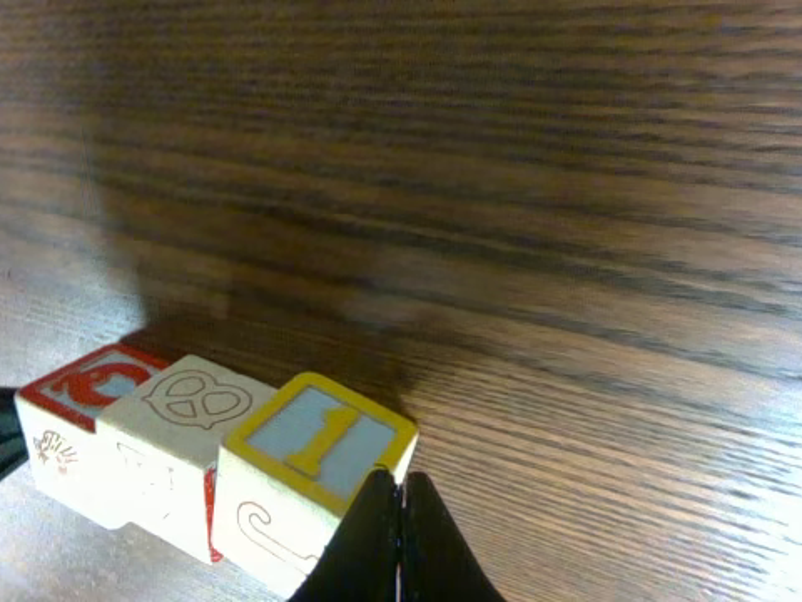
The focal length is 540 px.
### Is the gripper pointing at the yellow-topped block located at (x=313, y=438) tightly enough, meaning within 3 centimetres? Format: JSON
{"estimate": true}

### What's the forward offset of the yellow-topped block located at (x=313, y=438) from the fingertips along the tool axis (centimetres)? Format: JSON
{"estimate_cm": 1.3}

